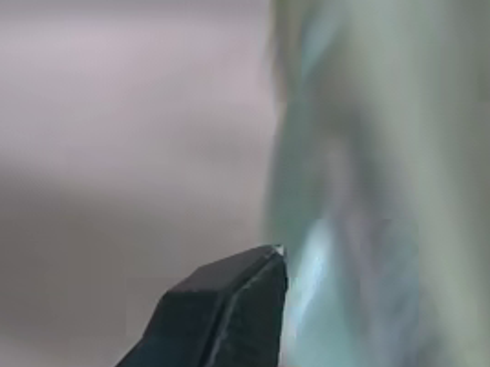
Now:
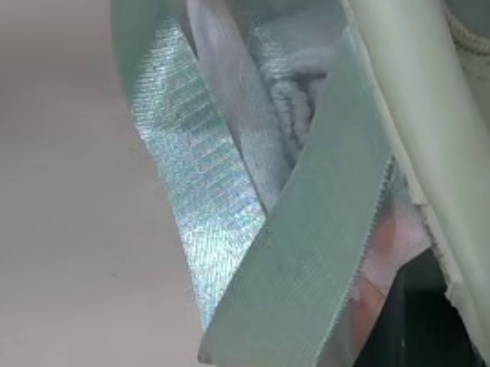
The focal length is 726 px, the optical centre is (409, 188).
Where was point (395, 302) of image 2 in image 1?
on the gripper
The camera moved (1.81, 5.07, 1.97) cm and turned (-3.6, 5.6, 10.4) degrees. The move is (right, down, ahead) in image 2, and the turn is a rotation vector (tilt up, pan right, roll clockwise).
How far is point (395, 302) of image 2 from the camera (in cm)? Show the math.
Match in image 1: it moves with the camera, so can't triangulate
Estimated depth ≈ 7.3 cm
